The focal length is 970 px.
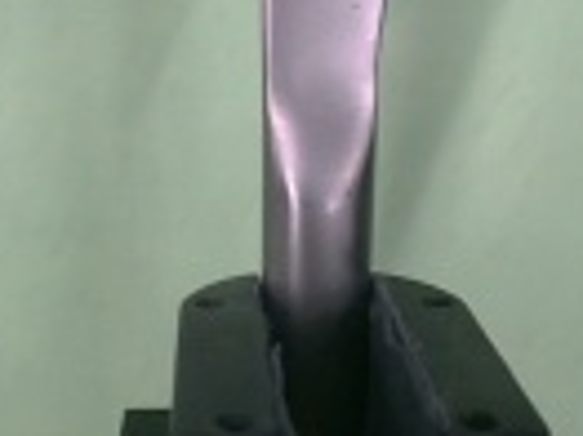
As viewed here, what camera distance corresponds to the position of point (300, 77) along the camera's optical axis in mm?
92

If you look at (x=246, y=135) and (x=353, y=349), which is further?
(x=246, y=135)

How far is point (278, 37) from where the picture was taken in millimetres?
92

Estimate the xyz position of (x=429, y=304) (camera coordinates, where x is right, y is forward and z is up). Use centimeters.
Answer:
(1.3, 9.1, -0.8)

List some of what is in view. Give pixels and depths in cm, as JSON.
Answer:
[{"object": "knife", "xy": [318, 91], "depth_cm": 9.2}]

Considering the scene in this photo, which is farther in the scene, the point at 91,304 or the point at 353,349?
the point at 91,304

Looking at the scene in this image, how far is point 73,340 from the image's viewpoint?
5.88 inches

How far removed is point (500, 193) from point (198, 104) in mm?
49

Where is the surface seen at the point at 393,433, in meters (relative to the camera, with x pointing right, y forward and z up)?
(0.009, 0.083, -0.019)

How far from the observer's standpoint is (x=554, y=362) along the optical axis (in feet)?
0.499

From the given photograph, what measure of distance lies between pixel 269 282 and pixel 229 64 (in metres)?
0.065

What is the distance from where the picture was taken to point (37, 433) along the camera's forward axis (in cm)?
14.9

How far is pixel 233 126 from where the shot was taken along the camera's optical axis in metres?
0.151

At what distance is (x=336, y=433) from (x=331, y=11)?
40mm

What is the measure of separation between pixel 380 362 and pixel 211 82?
7.4 centimetres

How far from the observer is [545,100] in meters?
0.153

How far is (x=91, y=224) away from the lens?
150mm
